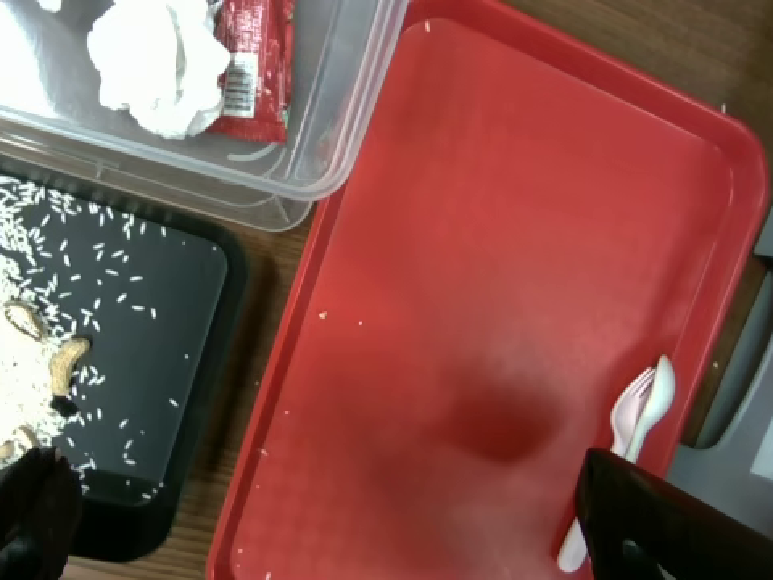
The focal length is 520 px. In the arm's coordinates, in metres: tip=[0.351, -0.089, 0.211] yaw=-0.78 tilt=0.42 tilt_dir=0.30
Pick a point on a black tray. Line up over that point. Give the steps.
Black tray: pixel (160, 360)
Going straight down, the gripper lands at: (248, 315)
Offset right in the picture ≈ -0.050 m
Offset up in the picture ≈ -0.024 m
Picture right, in the arm's axes = (cos(yaw), sin(yaw)) = (cos(-0.78), sin(-0.78)) = (0.711, -0.703)
Picture up, in the arm's axes = (-sin(yaw), cos(yaw)) = (0.703, 0.711)
Move = offset right × picture right + offset up × picture up = -0.050 × (0.711, -0.703) + (-0.024) × (0.703, 0.711) = (-0.052, 0.018) m
Target = tip + move = (0.351, -0.089) + (-0.052, 0.018) = (0.299, -0.071) m
Distance to move = √((-0.052)² + 0.018²) = 0.055 m
Lined up already (within 0.02 m)? 0.055 ≥ 0.02, so no
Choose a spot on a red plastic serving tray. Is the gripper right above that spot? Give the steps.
Red plastic serving tray: pixel (529, 247)
Going straight down, the gripper lands at: (248, 315)
Offset right in the picture ≈ 0.183 m
Offset up in the picture ≈ 0.043 m
Picture right, in the arm's axes = (cos(yaw), sin(yaw)) = (cos(-0.78), sin(-0.78)) = (0.711, -0.703)
Picture up, in the arm's axes = (-sin(yaw), cos(yaw)) = (0.703, 0.711)
Move = offset right × picture right + offset up × picture up = 0.183 × (0.711, -0.703) + 0.043 × (0.703, 0.711) = (0.160, -0.098) m
Target = tip + move = (0.351, -0.089) + (0.160, -0.098) = (0.511, -0.187) m
Distance to move = √(0.160² + (-0.098)²) = 0.188 m
Lined up (within 0.02 m)? 0.188 ≥ 0.02, so no
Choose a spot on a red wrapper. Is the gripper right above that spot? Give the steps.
Red wrapper: pixel (253, 29)
Going straight down, the gripper lands at: (248, 315)
Offset right in the picture ≈ 0.002 m
Offset up in the picture ≈ 0.156 m
Picture right, in the arm's axes = (cos(yaw), sin(yaw)) = (cos(-0.78), sin(-0.78)) = (0.711, -0.703)
Picture up, in the arm's axes = (-sin(yaw), cos(yaw)) = (0.703, 0.711)
Move = offset right × picture right + offset up × picture up = 0.002 × (0.711, -0.703) + 0.156 × (0.703, 0.711) = (0.111, 0.110) m
Target = tip + move = (0.351, -0.089) + (0.111, 0.110) = (0.462, 0.021) m
Distance to move = √(0.111² + 0.110²) = 0.156 m
Lined up (within 0.02 m)? 0.156 ≥ 0.02, so no
